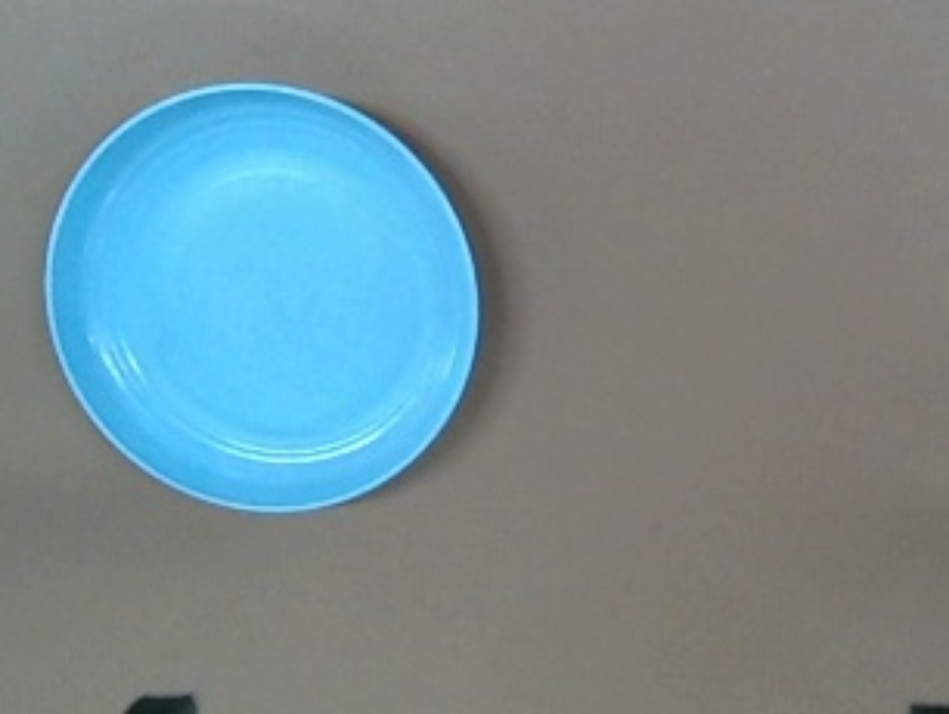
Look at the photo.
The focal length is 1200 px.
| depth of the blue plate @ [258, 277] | 22.0in |
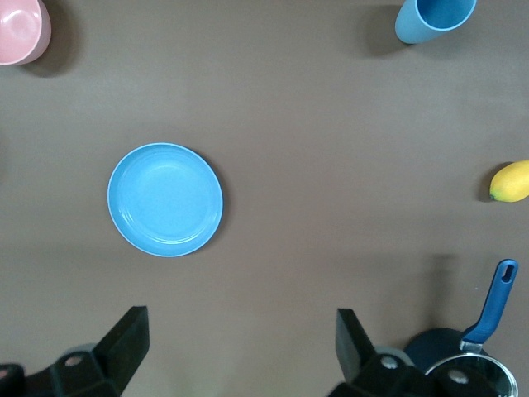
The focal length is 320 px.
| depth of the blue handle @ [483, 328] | 20.1in |
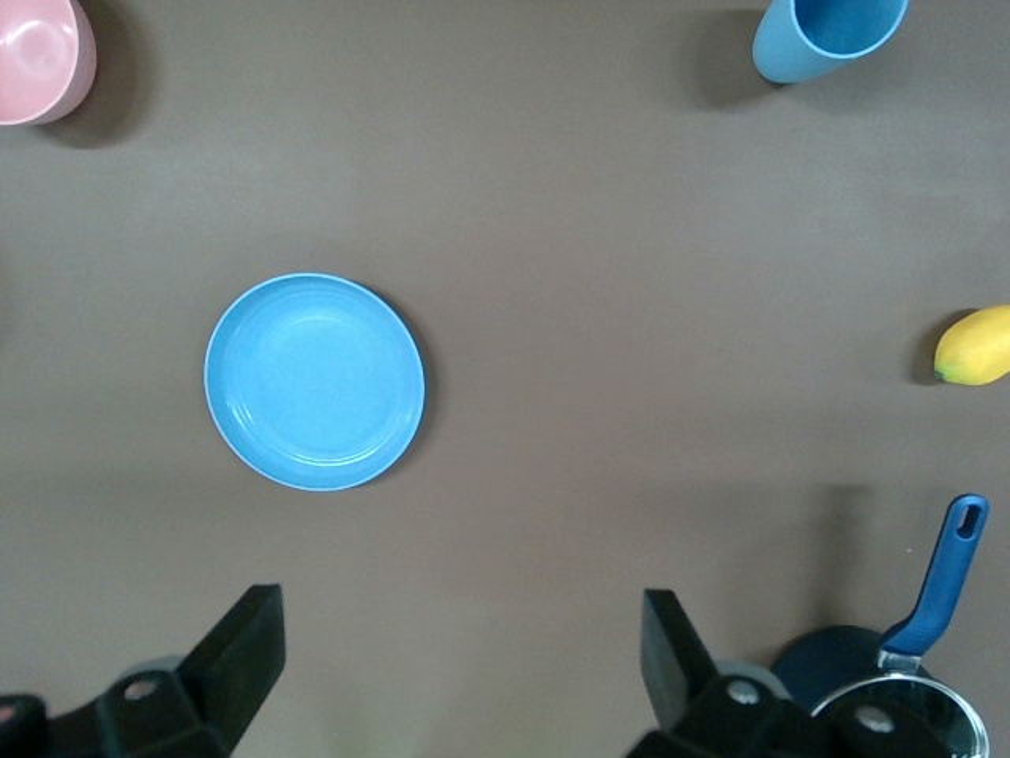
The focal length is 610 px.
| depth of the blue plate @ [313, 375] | 22.1in |
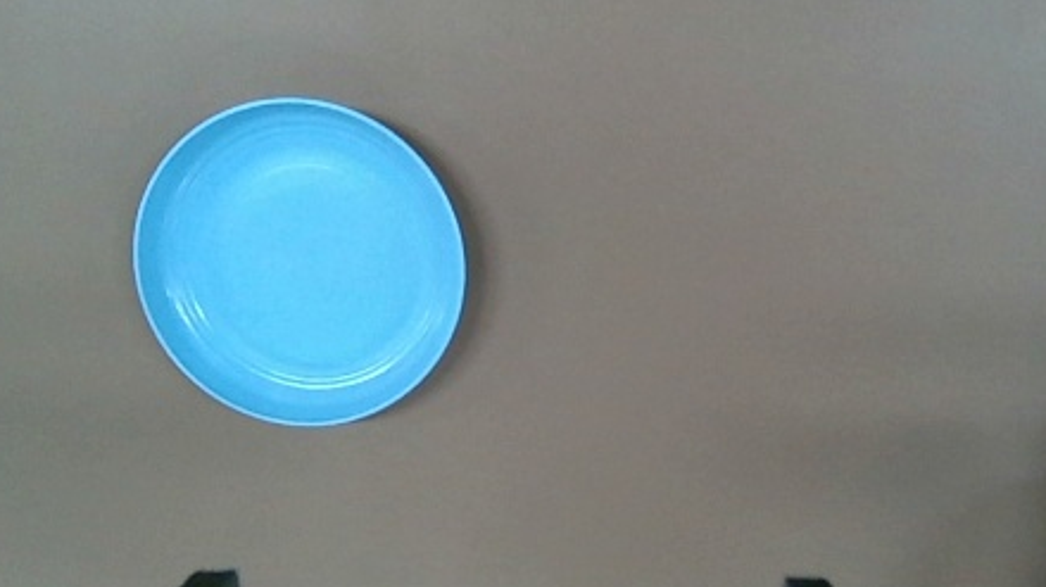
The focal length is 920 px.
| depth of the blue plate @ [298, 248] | 22.0in |
